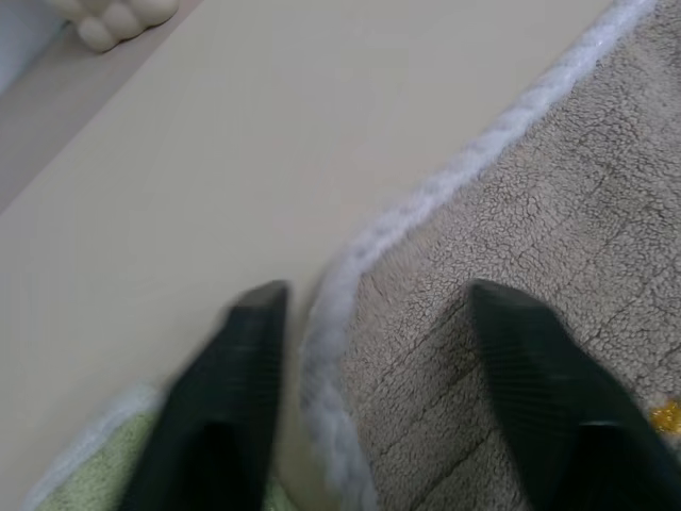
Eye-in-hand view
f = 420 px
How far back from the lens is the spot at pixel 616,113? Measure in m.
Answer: 0.111 m.
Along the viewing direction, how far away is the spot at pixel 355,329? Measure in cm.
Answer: 10.5 cm.
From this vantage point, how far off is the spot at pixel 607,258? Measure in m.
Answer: 0.095 m.
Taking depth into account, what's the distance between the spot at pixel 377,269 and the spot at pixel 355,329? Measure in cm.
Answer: 1.7 cm.
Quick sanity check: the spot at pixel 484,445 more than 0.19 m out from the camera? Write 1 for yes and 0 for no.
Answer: 0
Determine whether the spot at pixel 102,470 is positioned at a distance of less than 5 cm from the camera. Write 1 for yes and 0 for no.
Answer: 0
